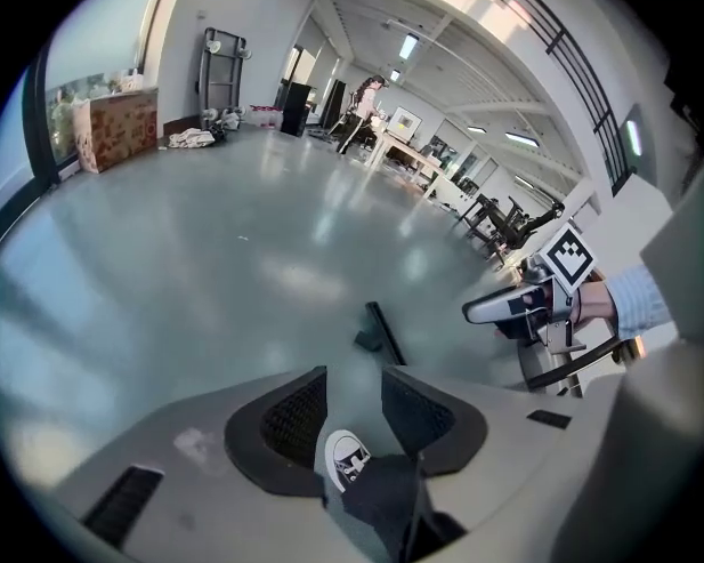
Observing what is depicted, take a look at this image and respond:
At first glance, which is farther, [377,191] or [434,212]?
[434,212]

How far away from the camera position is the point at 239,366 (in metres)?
0.33

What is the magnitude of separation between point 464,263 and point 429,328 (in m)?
1.02

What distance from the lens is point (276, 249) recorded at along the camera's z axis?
0.59 m

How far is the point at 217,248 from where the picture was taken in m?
0.49

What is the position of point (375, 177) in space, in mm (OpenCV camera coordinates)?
(277, -1222, 1852)

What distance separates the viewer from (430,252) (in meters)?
1.12

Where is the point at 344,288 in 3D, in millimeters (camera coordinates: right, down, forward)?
(-28, 24, 605)

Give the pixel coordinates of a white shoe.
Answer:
[348, 459]

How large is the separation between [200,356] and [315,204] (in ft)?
2.76

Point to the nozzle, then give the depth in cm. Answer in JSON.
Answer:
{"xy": [381, 332], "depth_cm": 52.5}

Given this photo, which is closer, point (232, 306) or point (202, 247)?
point (232, 306)

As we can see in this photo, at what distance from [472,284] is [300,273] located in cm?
121.8

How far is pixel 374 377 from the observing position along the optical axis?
0.45 metres

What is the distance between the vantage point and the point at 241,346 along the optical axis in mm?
361

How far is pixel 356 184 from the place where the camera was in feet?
4.54

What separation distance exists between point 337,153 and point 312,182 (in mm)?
1342

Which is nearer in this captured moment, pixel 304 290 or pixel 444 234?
pixel 304 290

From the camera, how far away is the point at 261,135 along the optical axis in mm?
1448
